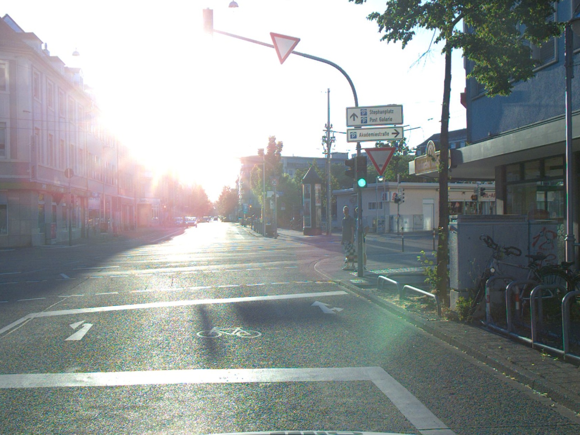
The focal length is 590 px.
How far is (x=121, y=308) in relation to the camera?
10.0 metres

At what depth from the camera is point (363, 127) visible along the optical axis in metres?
15.6

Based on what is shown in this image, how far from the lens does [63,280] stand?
1495 centimetres

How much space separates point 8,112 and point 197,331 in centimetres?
3129

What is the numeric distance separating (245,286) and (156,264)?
24.0 ft

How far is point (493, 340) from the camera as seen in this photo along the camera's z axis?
7.15m

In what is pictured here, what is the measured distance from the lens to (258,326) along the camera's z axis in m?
8.53

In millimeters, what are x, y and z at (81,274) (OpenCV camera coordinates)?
(-5907, 1533, 16548)

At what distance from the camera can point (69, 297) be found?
453 inches

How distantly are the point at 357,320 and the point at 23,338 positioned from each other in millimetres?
4811

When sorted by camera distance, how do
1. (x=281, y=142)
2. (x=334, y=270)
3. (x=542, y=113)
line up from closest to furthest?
(x=542, y=113)
(x=334, y=270)
(x=281, y=142)

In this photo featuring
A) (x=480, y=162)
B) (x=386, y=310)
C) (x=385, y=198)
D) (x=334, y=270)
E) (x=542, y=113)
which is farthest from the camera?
(x=385, y=198)

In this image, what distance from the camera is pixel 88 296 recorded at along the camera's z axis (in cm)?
1157

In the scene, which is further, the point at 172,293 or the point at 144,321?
the point at 172,293

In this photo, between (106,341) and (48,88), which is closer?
(106,341)

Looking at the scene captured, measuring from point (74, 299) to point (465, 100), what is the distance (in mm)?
13971

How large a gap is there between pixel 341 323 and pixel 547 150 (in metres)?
7.54

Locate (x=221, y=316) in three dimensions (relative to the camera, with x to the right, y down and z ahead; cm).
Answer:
(-109, 150, 935)

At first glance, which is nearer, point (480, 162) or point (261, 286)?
point (261, 286)

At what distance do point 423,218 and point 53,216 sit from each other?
29903mm

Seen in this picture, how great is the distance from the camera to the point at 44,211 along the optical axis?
3765cm

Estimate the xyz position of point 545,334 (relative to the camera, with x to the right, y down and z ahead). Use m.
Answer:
(3.21, 1.41, 7.40)

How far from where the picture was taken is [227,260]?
2171 cm
